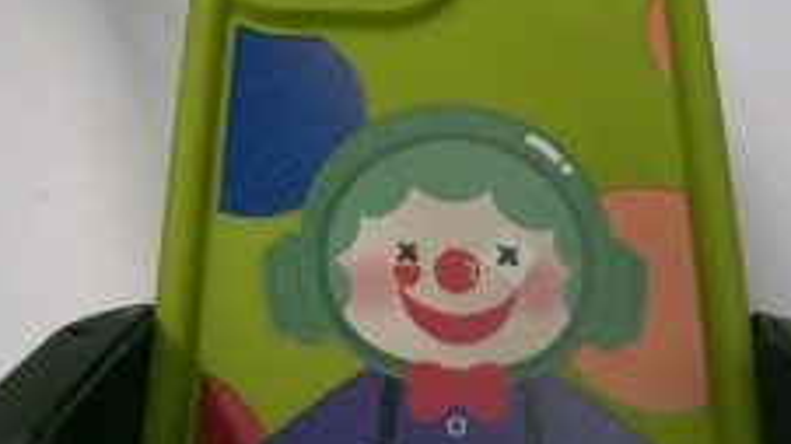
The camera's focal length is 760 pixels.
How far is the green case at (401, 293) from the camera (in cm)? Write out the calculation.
True span ≈ 6.4 cm
Opposite edges: (159, 293), (743, 293)
Apparent span = 743 - 159 = 584 px
Depth = focal length × true span / apparent span = 760 × 6.4 / 584 = 8.3 cm
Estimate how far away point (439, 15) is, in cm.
9.5
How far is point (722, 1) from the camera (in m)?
0.197
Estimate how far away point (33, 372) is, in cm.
7.2
